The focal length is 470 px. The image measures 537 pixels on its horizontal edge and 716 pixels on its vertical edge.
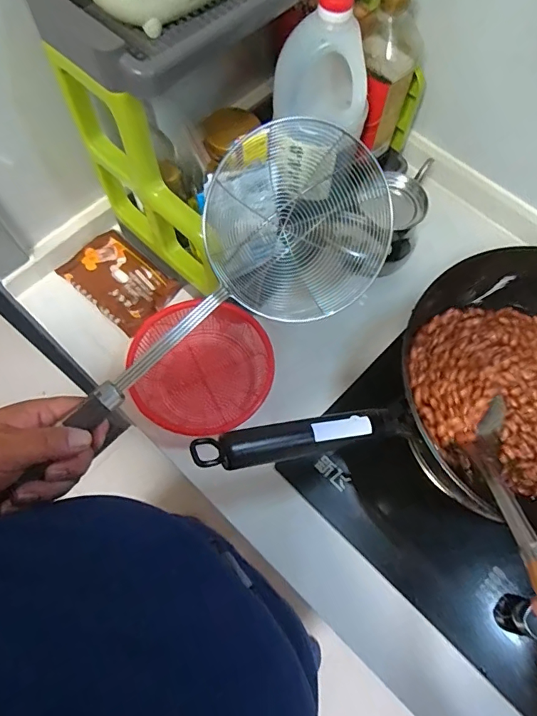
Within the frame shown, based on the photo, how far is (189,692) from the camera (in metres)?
0.336

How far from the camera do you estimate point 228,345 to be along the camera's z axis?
0.619 m

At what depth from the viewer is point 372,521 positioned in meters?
0.568

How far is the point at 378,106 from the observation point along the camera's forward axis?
0.615 m

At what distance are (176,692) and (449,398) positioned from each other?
35.9 centimetres

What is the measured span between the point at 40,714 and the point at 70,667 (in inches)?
1.16

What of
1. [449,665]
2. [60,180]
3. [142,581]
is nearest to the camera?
[142,581]

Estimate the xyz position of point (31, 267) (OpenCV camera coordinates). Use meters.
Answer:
(-0.326, -0.124, 0.649)

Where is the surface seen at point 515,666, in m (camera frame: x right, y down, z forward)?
(0.272, 0.339, 0.517)

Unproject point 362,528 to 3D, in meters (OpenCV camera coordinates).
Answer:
(0.113, 0.206, 0.568)

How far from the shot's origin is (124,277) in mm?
668

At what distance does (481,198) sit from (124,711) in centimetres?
81.2

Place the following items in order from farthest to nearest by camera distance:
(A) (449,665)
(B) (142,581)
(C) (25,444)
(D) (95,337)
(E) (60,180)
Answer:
(D) (95,337) → (E) (60,180) → (A) (449,665) → (B) (142,581) → (C) (25,444)

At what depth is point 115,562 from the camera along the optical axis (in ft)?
1.189

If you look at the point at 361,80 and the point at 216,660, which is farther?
the point at 361,80

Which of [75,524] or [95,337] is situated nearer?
[75,524]

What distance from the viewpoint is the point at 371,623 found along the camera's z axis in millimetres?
535

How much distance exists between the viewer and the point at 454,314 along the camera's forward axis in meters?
0.550

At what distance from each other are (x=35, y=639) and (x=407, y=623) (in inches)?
15.58

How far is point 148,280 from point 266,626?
1.521 feet

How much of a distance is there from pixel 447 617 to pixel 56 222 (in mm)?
728

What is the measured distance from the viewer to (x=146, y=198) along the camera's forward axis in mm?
527

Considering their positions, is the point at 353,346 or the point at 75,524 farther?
the point at 353,346
